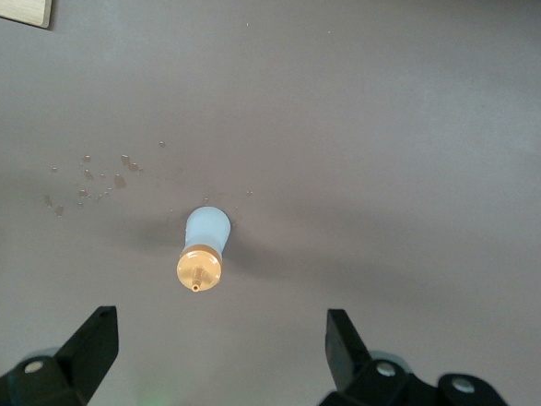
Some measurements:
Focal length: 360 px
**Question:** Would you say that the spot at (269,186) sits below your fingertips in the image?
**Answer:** No.

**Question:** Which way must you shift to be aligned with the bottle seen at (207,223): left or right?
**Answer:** Left.

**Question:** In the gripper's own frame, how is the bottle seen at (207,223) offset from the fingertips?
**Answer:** Left 1.8 inches, down 1.4 inches, forward 14.1 inches.

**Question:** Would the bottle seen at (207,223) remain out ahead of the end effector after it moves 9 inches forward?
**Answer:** Yes.

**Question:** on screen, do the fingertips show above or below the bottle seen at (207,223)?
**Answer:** Below.

